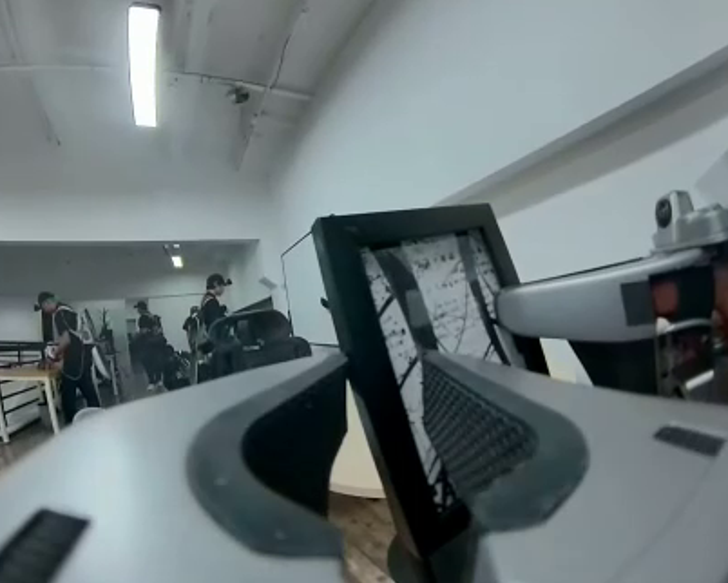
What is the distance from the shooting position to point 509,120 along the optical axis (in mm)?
843

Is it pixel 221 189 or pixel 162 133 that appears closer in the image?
pixel 162 133

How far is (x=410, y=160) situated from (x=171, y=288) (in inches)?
181.19

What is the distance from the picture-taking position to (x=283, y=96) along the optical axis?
217.4 centimetres

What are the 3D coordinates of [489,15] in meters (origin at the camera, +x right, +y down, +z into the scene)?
(0.565, -1.198, 0.735)

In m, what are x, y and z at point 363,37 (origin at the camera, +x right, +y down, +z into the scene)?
(-0.034, -1.874, 1.463)

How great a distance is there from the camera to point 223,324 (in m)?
1.388

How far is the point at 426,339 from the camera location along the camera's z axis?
0.402 feet

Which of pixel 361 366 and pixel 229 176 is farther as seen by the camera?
pixel 229 176

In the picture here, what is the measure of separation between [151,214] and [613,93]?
4.168 m

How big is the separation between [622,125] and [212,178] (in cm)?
414.9

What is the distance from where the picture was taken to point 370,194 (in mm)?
1676

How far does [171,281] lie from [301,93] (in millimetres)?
3823

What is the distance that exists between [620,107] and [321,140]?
7.195 ft

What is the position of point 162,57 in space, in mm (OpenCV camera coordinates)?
(-1901, -1960, 1545)

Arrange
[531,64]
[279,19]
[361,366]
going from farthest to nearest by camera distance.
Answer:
1. [279,19]
2. [531,64]
3. [361,366]

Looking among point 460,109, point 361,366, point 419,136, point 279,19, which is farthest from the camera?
point 279,19

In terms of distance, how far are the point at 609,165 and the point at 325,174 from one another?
2.011 metres

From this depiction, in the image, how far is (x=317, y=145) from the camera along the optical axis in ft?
7.349

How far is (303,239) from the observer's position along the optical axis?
2.342 metres

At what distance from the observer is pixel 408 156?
1343 mm

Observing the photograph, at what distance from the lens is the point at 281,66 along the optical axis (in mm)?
1726

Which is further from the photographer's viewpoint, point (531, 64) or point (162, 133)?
point (162, 133)
